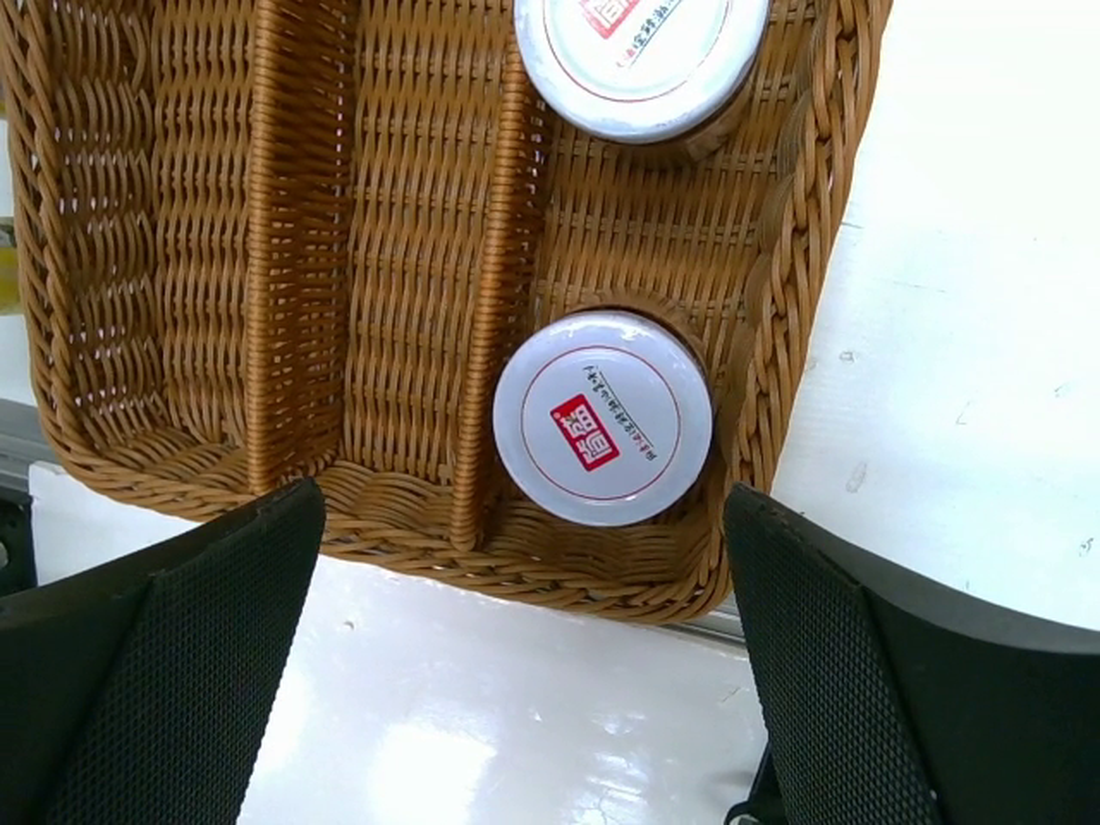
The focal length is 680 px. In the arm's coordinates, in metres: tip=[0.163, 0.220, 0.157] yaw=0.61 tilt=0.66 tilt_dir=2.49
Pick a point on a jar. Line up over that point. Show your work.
Jar: at (602, 404)
Going straight down, the gripper lands at: (563, 442)
Gap right in the picture ≈ 0.011 m
Gap up in the picture ≈ 0.012 m
Picture right, in the arm's axes = (cos(yaw), sin(yaw)) = (cos(0.61), sin(0.61)) = (0.820, 0.573)
Picture up, in the arm's axes = (-sin(yaw), cos(yaw)) = (-0.573, 0.820)
Move = gap right * picture right + gap up * picture up = 0.011 * (0.820, 0.573) + 0.012 * (-0.573, 0.820) = (0.002, 0.016) m
Target = tip + move = (0.163, 0.220) + (0.002, 0.016) = (0.165, 0.236) m
Distance to move = sqrt(0.002^2 + 0.016^2) = 0.016 m
Lined up before moving (within 0.02 m)? 0.016 < 0.02, so yes
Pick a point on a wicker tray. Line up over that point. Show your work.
Wicker tray: at (303, 213)
Going straight down, the gripper lands at: (563, 442)
Gap right in the picture ≈ -0.117 m
Gap up in the picture ≈ 0.065 m
Picture right, in the arm's axes = (cos(yaw), sin(yaw)) = (cos(0.61), sin(0.61)) = (0.820, 0.573)
Picture up, in the arm's axes = (-sin(yaw), cos(yaw)) = (-0.573, 0.820)
Move = gap right * picture right + gap up * picture up = -0.117 * (0.820, 0.573) + 0.065 * (-0.573, 0.820) = (-0.133, -0.014) m
Target = tip + move = (0.163, 0.220) + (-0.133, -0.014) = (0.030, 0.206) m
Distance to move = sqrt((-0.133)^2 + (-0.014)^2) = 0.134 m
Lined up before moving (within 0.02 m)? 0.134 >= 0.02, so no
